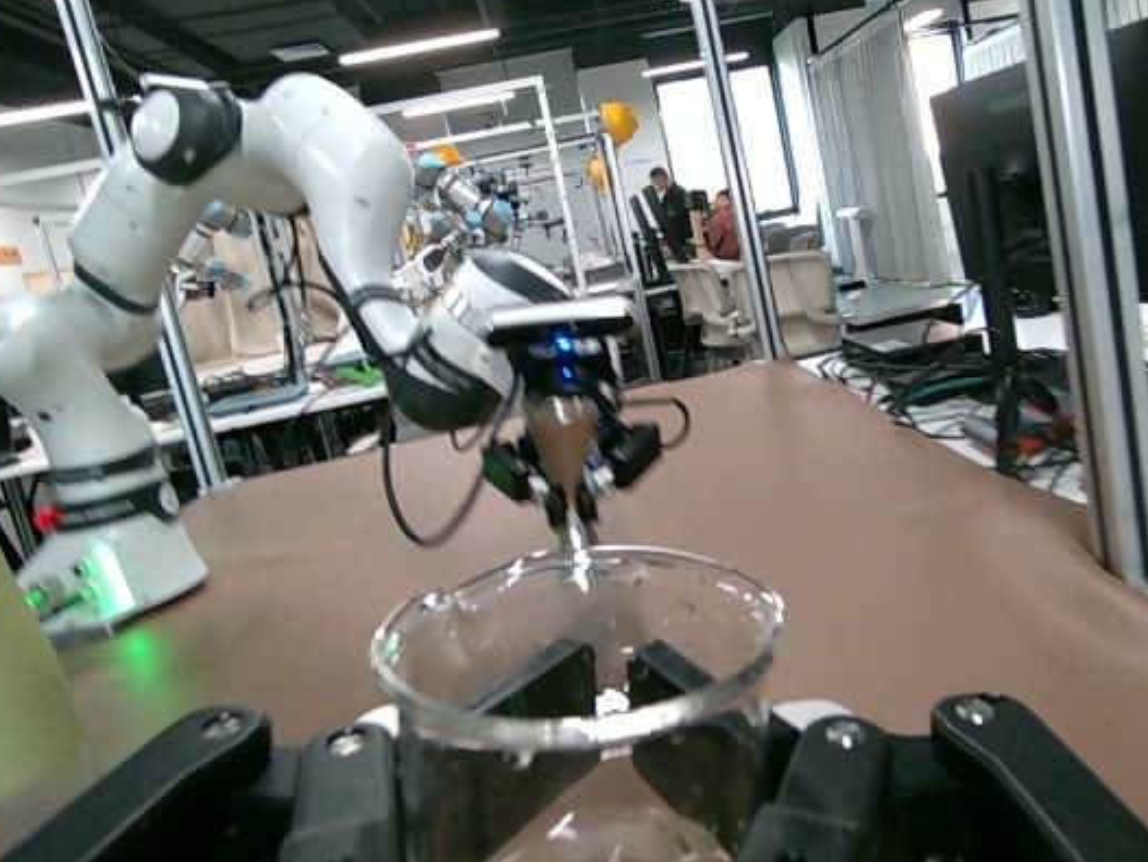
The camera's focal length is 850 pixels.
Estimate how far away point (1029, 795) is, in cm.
8.8
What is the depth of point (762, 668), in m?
0.11
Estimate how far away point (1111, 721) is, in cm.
49.0
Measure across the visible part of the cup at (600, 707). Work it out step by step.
True span ≈ 4.7 cm
Endpoints: (398, 707), (767, 707)
Apparent span = 767 − 398 = 369 px
